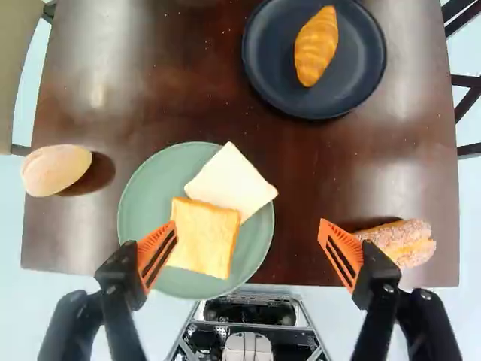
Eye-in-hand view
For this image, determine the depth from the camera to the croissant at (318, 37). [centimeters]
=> 28.2 centimeters
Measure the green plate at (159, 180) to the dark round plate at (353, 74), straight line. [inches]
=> 15.6 inches
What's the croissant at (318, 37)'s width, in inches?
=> 2.7 inches
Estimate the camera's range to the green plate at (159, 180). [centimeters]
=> 31.5 centimeters
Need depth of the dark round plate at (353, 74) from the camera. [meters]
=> 0.320 meters
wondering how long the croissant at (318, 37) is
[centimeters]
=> 11.8 centimeters
